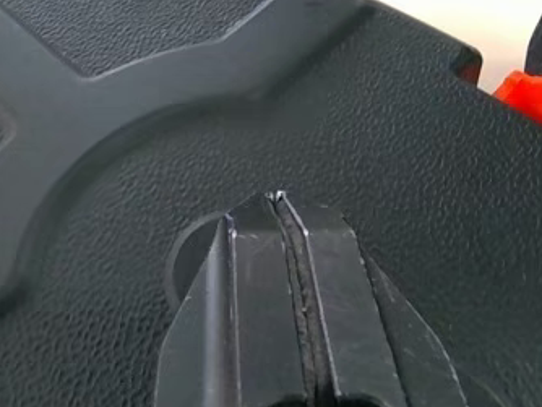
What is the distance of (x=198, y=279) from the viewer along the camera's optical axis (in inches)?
3.04

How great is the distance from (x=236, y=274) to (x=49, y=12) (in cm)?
9.6

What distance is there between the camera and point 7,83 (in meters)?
0.127

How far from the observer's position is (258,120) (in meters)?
0.121

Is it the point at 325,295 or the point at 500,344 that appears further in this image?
the point at 500,344

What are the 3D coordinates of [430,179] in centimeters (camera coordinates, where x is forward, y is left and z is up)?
(11.6, -2.8, 0.4)

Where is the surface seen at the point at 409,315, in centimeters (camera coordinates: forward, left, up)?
(7.3, -1.5, -1.2)

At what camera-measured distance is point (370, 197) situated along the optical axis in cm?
11.4

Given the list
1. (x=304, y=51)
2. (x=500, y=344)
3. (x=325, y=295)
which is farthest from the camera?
(x=304, y=51)

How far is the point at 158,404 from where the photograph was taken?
61mm

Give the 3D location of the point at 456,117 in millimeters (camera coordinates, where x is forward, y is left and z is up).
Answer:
(121, -35, 16)

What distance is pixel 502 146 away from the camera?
118 mm

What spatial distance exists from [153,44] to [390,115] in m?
0.051

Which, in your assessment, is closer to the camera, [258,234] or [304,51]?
[258,234]

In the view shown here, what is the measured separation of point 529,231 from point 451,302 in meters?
0.020

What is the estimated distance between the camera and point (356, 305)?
70mm

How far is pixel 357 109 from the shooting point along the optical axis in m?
0.123

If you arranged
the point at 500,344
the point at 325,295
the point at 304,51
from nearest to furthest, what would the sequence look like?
the point at 325,295, the point at 500,344, the point at 304,51

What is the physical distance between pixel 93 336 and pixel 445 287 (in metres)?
0.057

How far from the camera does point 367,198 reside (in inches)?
4.47

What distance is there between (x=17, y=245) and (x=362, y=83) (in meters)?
0.071

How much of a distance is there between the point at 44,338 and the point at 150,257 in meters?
0.021

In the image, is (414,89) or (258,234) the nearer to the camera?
(258,234)
